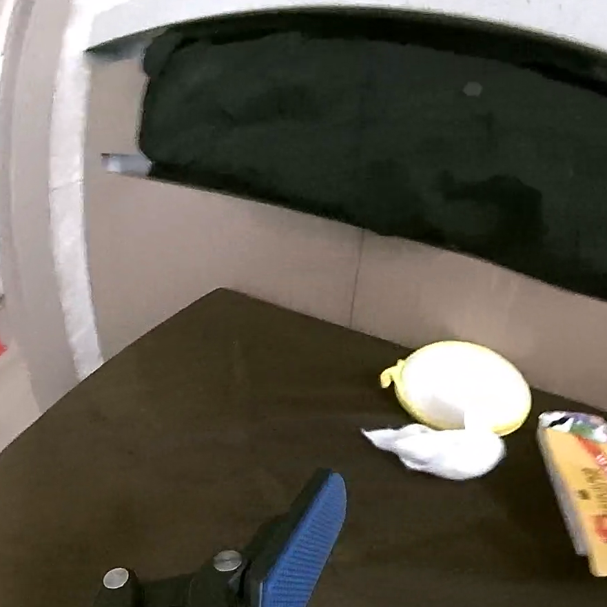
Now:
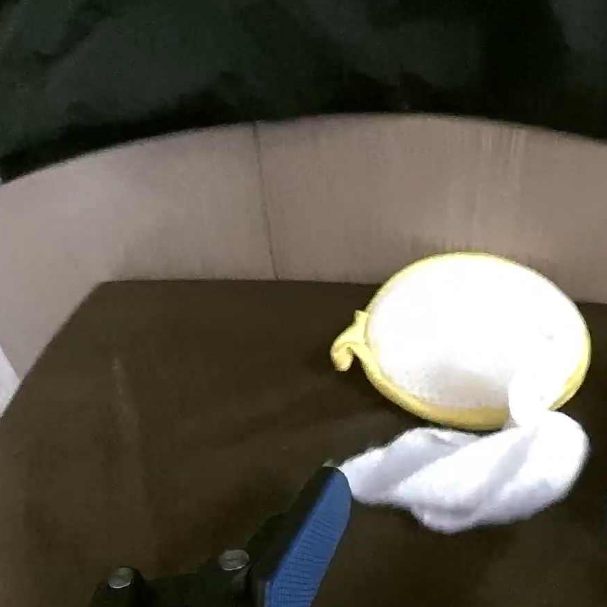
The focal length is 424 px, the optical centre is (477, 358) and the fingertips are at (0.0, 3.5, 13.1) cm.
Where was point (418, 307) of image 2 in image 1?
[433, 366]
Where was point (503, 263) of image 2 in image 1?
[491, 354]
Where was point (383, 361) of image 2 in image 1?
[406, 389]
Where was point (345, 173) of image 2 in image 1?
[410, 276]
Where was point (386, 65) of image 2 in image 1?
[446, 221]
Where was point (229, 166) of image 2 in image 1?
[340, 249]
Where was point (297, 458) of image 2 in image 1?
[346, 426]
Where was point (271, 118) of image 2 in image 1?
[374, 230]
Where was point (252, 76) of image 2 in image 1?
[369, 205]
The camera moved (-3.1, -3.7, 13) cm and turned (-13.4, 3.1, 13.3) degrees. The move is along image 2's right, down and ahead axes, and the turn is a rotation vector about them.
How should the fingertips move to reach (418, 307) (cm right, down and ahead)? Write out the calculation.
Same point in image 1: (433, 366)
Lens distortion: small
Corrected for the turn = (433, 366) rotated by (13.4, -3.1, -13.3) degrees = (400, 279)
Parallax in y = 279 − 307 = -28 px
Pixels from centre = 279 − 358 = -79 px
Depth = (focal length × move down − pixels from centre × move ahead) ÷ parallax = (424 × (-3.7) − (-79) × 13) ÷ (-28) = (-1568.8 − (-1027)) ÷ (-28) = -541.8 ÷ (-28) = 19.3 cm
Right of the camera = (x − centre x) × depth ÷ focal length = (418 − 477) × 19.3 ÷ 424 = -2.7 cm
Down from the camera = (y − centre y) × depth ÷ focal length = (307 − 358) × 19.3 ÷ 424 = -2.3 cm
From the fingertips = (right, down, depth) − fingertips = (-2.7, -2.3, 19.3) − (0.0, 3.5, 13.1) = (-2.7, -5.8, 6.2) cm
Between the fingers? no
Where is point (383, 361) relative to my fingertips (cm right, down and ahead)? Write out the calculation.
Same point in image 1: (406, 389)
Lens distortion: small
Corrected for the turn = (406, 389) rotated by (13.4, -3.1, -13.3) degrees = (379, 308)
Parallax in y = 308 − 361 = -53 px
Pixels from centre = 308 − 358 = -50 px
Depth = (focal length × move down − pixels from centre × move ahead) ÷ parallax = (424 × (-3.7) − (-50) × 13) ÷ (-53) = (-1568.8 − (-650)) ÷ (-53) = -918.8 ÷ (-53) = 17.3 cm
Right of the camera = (x − centre x) × depth ÷ focal length = (383 − 477) × 17.3 ÷ 424 = -3.8 cm
Down from the camera = (y − centre y) × depth ÷ focal length = (361 − 358) × 17.3 ÷ 424 = 0.1 cm
From the fingertips = (right, down, depth) − fingertips = (-3.8, 0.1, 17.3) − (0.0, 3.5, 13.1) = (-3.8, -3.4, 4.2) cm
Between the fingers? no
